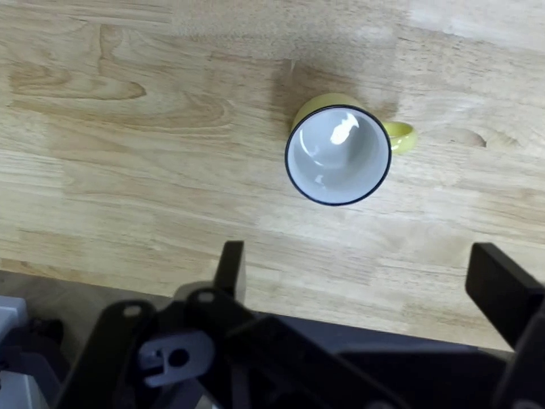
Check: the spot at (x=389, y=241) nearer than 30 centimetres to camera? Answer yes or no. -> no
Need to know if the spot at (x=167, y=49) is further from the camera than the spot at (x=71, y=186). Answer yes or no. -> no
For this image, determine the depth of the cup at (x=338, y=170). Measure in centimetres. -> The depth is 45.0 centimetres.
